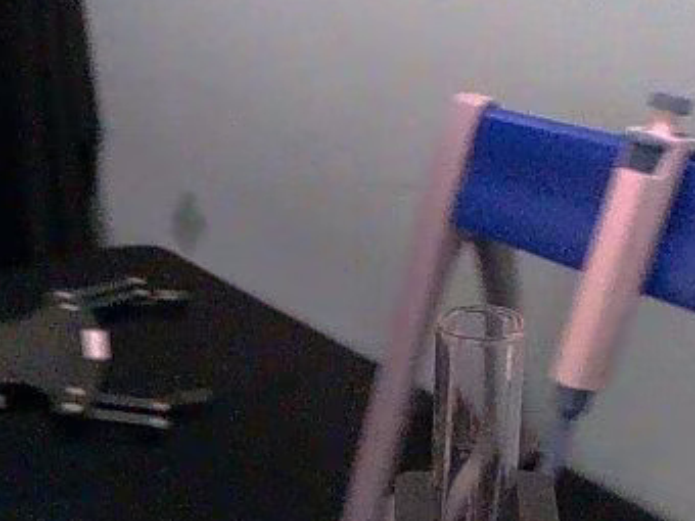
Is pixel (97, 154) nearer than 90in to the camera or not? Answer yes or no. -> yes
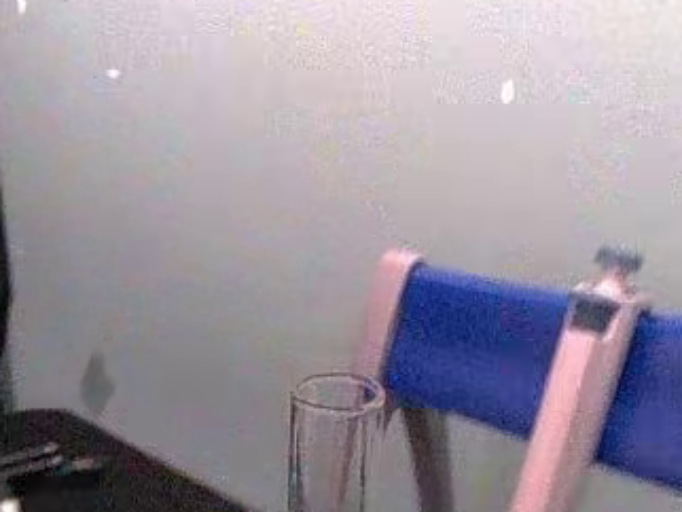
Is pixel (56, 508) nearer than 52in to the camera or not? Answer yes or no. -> yes
